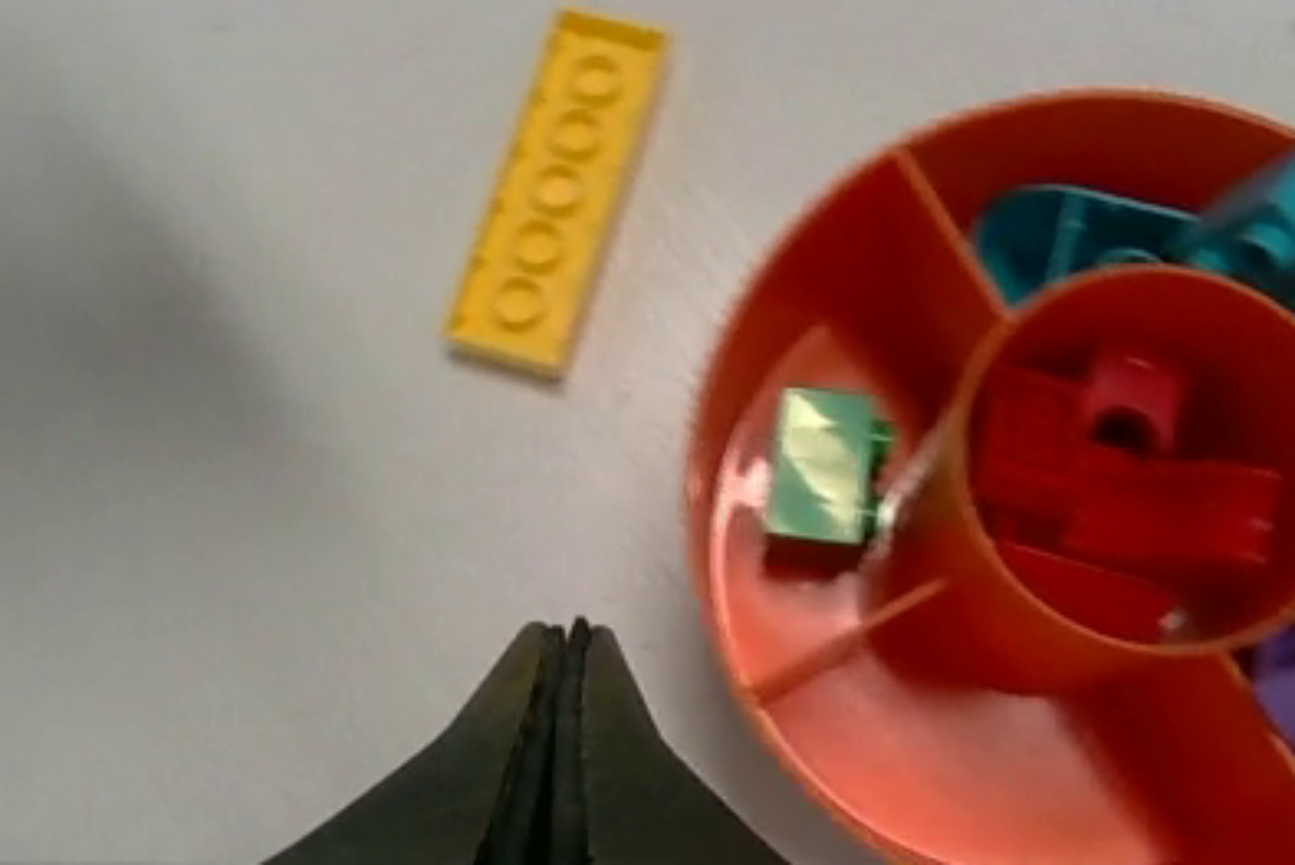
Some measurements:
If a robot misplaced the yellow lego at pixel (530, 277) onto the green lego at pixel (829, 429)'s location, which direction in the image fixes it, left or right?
left
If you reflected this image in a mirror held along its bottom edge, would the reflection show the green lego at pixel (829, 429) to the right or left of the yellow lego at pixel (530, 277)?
right
